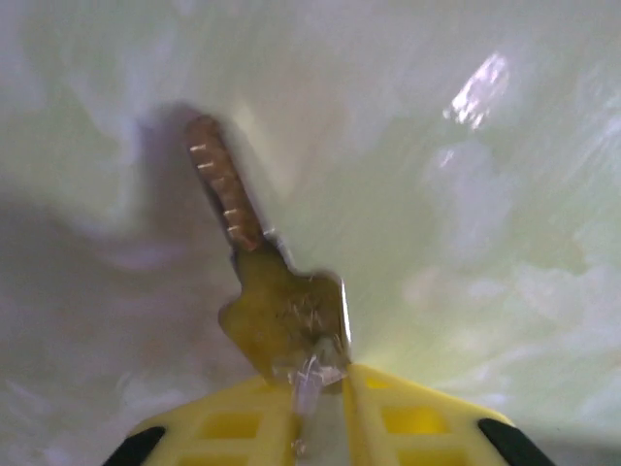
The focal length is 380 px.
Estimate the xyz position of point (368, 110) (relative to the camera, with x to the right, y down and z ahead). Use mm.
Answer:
(9, -20, 60)

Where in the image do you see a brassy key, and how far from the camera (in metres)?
(280, 311), 0.078 metres

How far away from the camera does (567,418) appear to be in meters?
0.102

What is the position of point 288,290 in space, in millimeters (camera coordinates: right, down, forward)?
(-5, 11, 76)

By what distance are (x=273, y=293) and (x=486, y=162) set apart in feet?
0.153

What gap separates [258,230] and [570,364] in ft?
0.267

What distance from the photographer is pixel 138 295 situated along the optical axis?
80mm

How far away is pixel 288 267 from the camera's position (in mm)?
74

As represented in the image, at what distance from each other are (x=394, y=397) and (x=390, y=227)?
3.3 centimetres

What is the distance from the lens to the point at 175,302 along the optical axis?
0.081m

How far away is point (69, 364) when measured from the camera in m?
0.091

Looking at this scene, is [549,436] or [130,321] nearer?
[130,321]

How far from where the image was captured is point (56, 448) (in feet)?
0.360

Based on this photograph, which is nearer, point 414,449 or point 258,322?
point 414,449

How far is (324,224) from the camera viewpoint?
0.233ft

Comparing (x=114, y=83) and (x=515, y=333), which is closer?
(x=114, y=83)

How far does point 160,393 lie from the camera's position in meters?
0.097
